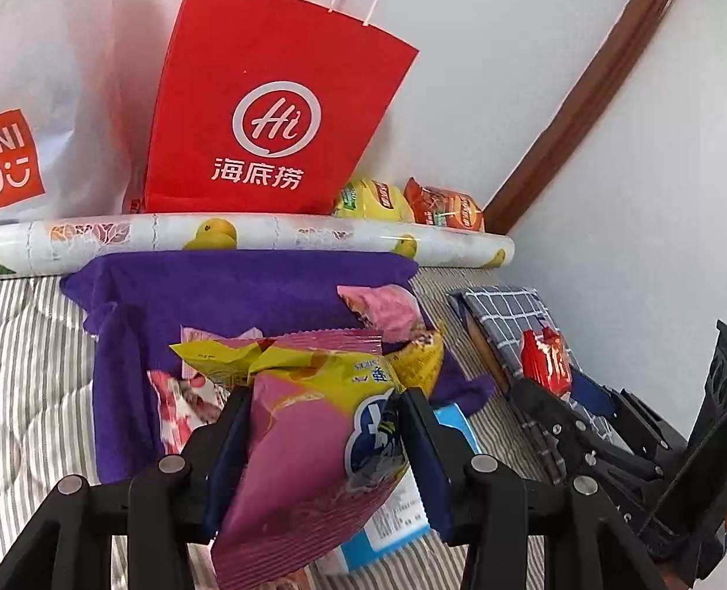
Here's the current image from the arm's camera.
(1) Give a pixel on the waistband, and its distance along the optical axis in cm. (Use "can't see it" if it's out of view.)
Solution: can't see it
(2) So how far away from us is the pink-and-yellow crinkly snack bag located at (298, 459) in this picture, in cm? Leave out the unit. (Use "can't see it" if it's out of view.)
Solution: 8.0
